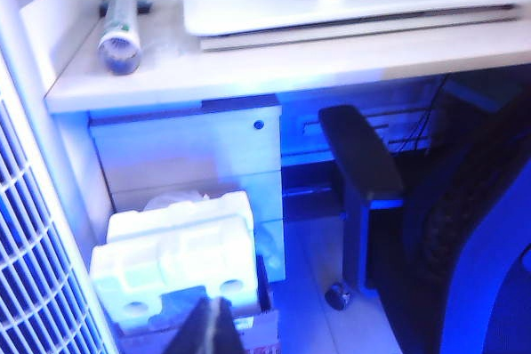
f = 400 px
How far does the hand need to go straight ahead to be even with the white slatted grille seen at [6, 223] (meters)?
0.207
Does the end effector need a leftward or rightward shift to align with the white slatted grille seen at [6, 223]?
left
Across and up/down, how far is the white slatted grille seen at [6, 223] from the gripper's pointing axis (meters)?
0.207 to the left and 0.151 down
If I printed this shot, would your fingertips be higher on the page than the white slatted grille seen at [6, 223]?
no
